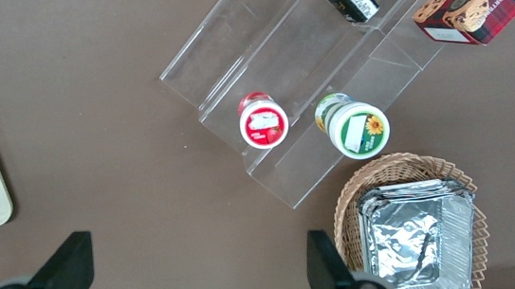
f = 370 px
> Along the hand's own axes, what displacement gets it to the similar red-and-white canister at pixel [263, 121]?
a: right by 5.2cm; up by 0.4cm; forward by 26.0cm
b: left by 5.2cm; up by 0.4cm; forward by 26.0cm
a
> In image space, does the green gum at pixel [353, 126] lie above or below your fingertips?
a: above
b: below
a
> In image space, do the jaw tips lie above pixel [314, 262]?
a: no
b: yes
b
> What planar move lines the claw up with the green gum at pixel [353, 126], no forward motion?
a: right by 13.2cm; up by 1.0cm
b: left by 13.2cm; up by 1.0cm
a
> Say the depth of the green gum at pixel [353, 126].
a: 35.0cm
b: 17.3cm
a
